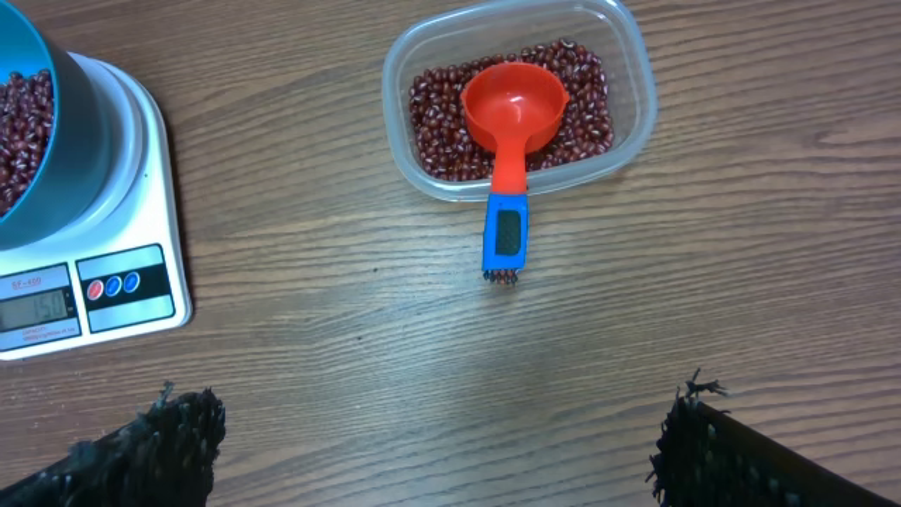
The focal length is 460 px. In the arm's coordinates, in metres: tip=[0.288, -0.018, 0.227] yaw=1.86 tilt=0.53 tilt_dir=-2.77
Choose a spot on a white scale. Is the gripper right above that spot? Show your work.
White scale: at (92, 282)
Where the gripper would land: (464, 334)
Offset right in the image ~ -0.273 m
Offset up in the image ~ 0.035 m
Image right, in the arm's axes = (cos(yaw), sin(yaw)) = (cos(1.86), sin(1.86)) = (-0.285, 0.958)
Image up, in the arm's axes = (-sin(yaw), cos(yaw)) = (-0.958, -0.285)
Move = offset right * image right + offset up * image up = -0.273 * (-0.285, 0.958) + 0.035 * (-0.958, -0.285) = (0.044, -0.272) m
Goal = tip + move = (0.288, -0.018) + (0.044, -0.272) = (0.332, -0.290) m
Length of the move = sqrt(0.044**2 + (-0.272)**2) = 0.276 m
Lined up (within 0.02 m)? 0.276 >= 0.02, so no
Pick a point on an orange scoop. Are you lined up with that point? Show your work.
Orange scoop: at (514, 93)
Where the gripper would land: (464, 334)
Offset right in the image ~ 0.035 m
Offset up in the image ~ 0.167 m
Image right, in the arm's axes = (cos(yaw), sin(yaw)) = (cos(1.86), sin(1.86)) = (-0.285, 0.958)
Image up, in the arm's axes = (-sin(yaw), cos(yaw)) = (-0.958, -0.285)
Move = offset right * image right + offset up * image up = 0.035 * (-0.285, 0.958) + 0.167 * (-0.958, -0.285) = (-0.170, -0.014) m
Goal = tip + move = (0.288, -0.018) + (-0.170, -0.014) = (0.118, -0.032) m
Length of the move = sqrt((-0.170)**2 + (-0.014)**2) = 0.171 m
Lined up (within 0.02 m)? 0.171 >= 0.02, so no
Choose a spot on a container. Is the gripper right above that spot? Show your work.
Container: at (489, 28)
Where the gripper would land: (464, 334)
Offset right in the image ~ 0.017 m
Offset up in the image ~ 0.196 m
Image right, in the arm's axes = (cos(yaw), sin(yaw)) = (cos(1.86), sin(1.86)) = (-0.285, 0.958)
Image up, in the arm's axes = (-sin(yaw), cos(yaw)) = (-0.958, -0.285)
Move = offset right * image right + offset up * image up = 0.017 * (-0.285, 0.958) + 0.196 * (-0.958, -0.285) = (-0.193, -0.040) m
Goal = tip + move = (0.288, -0.018) + (-0.193, -0.040) = (0.095, -0.058) m
Length of the move = sqrt((-0.193)**2 + (-0.040)**2) = 0.197 m
Lined up (within 0.02 m)? 0.197 >= 0.02, so no
